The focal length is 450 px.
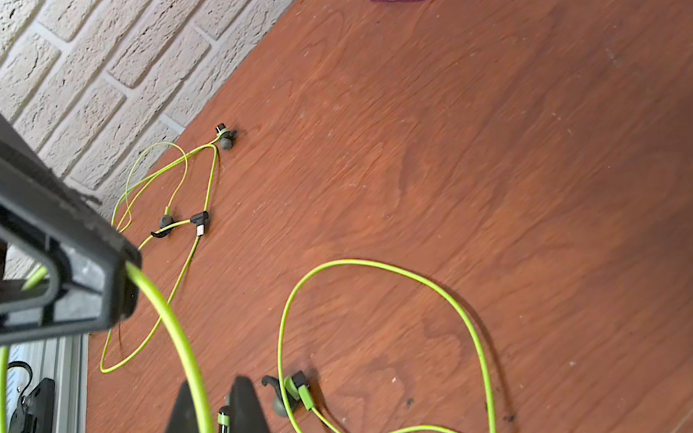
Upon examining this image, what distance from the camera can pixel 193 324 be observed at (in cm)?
33.9

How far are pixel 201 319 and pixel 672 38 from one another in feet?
1.001

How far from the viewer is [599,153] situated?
23.1 cm

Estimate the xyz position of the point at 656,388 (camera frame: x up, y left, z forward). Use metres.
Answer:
(-0.050, -0.096, 0.192)

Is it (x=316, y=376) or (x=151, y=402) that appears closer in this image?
(x=316, y=376)

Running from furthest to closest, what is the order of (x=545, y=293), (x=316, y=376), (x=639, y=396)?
(x=316, y=376) → (x=545, y=293) → (x=639, y=396)

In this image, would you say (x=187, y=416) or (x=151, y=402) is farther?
(x=151, y=402)

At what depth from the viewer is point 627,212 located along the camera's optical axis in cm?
21.6

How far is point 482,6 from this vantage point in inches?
11.87

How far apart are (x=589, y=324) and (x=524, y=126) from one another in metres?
0.092

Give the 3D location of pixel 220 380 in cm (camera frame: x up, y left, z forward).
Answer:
(-10.1, 8.5, 30.0)

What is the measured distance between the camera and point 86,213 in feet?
0.319

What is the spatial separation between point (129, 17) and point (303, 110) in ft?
0.850

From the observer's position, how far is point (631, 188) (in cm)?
21.9

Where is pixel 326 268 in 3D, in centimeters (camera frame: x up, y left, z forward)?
(-2.9, 1.5, 28.8)

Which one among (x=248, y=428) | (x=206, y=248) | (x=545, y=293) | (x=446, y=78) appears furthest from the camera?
(x=206, y=248)

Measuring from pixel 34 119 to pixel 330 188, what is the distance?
1.306 feet

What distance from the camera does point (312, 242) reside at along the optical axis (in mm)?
304

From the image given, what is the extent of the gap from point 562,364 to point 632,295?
3.4cm

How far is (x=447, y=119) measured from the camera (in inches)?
11.09

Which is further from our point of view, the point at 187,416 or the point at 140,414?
the point at 140,414

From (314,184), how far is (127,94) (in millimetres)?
318

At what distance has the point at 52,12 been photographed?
0.409m
